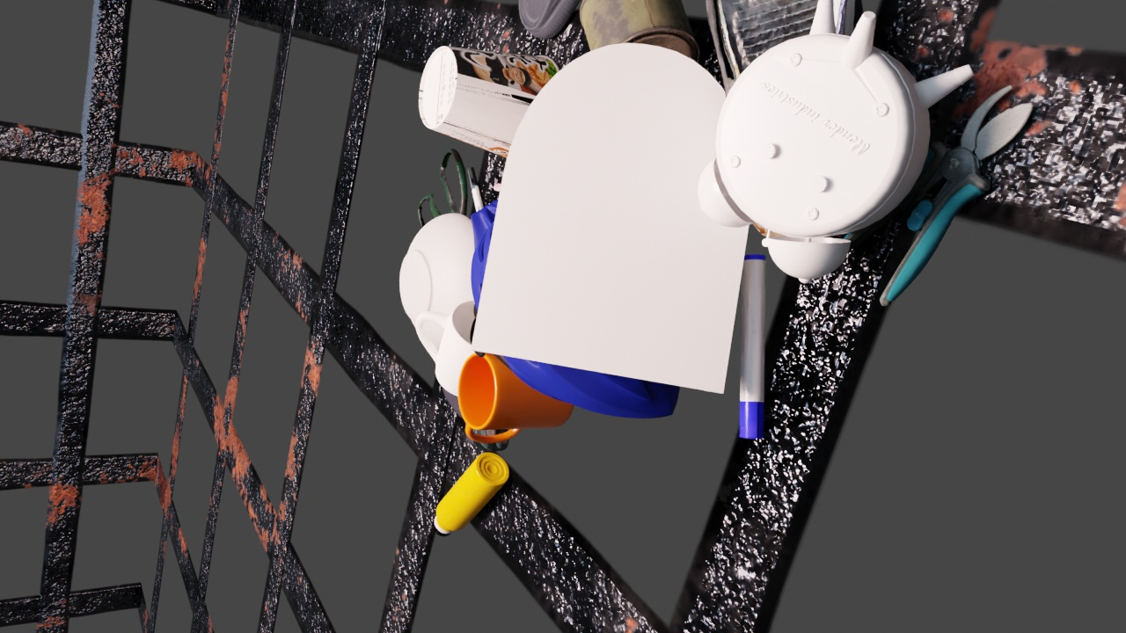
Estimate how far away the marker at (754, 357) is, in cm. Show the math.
Edges: (753, 253), (750, 439)
Real size across the view ≈ 14.5 cm
Size in the image = √((753 - 750)² + (439 - 253)²) = 186 px
Focal length ≈ 810 px
Depth = focal length · real size / size in the image = 810 · 14.5 / 186 = 63.1 cm
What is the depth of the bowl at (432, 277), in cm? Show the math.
Edges: (446, 213), (443, 315)
Real size across the view ≈ 12.6 cm
Size in the image = √((446 - 443)² + (315 - 213)²) = 102 px
Depth = focal length · real size / size in the image = 810 · 12.6 / 102 = 100.1 cm
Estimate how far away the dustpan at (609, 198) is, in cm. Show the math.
Edges: (653, 46), (596, 372)
Real size across the view ≈ 26.4 cm
Size in the image = √((653 - 596)² + (372 - 46)²) = 331 px
Depth = focal length · real size / size in the image = 810 · 26.4 / 331 = 64.6 cm
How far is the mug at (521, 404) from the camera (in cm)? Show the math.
Edges: (458, 407), (573, 407)
Real size across the view ≈ 11.9 cm
Size in the image = 573 - 458 = 115 px
Depth = focal length · real size / size in the image = 810 · 11.9 / 115 = 83.8 cm
